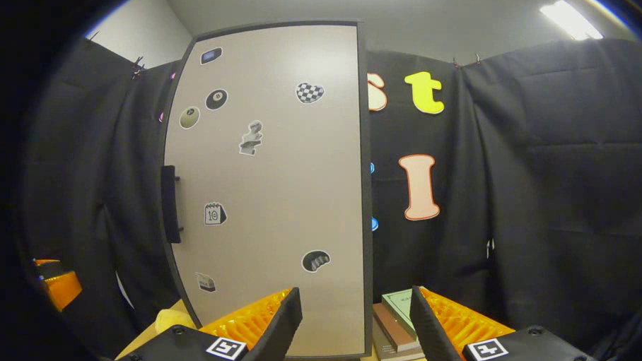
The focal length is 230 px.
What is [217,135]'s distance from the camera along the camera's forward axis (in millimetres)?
359

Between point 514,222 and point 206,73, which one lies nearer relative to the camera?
point 206,73

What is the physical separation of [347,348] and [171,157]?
21.98 inches

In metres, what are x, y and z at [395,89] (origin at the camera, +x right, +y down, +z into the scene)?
(0.353, -0.530, 1.014)

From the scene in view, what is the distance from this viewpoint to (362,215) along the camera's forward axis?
35.1cm

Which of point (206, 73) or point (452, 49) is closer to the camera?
point (206, 73)

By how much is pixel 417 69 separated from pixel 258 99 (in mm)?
1057

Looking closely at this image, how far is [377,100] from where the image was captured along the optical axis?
3.311 ft

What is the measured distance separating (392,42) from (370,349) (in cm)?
160.2

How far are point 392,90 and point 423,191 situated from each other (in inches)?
23.16

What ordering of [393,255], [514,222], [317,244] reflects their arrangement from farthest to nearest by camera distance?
[393,255], [514,222], [317,244]

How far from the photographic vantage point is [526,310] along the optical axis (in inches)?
17.74

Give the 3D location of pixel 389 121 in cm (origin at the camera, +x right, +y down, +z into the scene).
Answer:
(31.3, -31.8, 99.8)

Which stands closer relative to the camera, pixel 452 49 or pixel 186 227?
pixel 186 227

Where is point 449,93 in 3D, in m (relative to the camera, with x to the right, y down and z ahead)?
(0.632, -0.529, 0.953)

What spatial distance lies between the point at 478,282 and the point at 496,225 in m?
0.325

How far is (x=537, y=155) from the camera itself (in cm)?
52.9

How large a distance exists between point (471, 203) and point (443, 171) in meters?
0.226

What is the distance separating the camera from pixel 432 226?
0.934 metres

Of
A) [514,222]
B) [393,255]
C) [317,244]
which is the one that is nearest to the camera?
[317,244]

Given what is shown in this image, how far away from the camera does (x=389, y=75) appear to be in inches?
40.27

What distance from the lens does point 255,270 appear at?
35.5 cm

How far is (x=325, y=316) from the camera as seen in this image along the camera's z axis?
354mm
